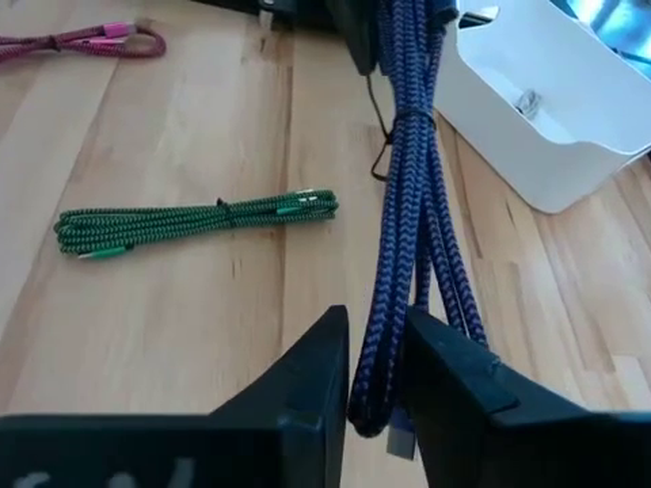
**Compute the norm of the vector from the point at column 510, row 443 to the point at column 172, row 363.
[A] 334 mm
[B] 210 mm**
B

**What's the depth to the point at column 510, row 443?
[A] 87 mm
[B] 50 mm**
B

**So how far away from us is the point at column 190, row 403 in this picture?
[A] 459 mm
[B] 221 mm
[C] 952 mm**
B

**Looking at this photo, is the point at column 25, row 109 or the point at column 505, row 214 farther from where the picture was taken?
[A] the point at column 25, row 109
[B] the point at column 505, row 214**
B

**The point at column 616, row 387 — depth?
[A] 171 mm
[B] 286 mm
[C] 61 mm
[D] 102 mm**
B

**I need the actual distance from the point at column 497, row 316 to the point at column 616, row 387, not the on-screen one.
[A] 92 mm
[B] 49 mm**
A

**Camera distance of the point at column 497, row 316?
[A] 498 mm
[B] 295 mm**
B

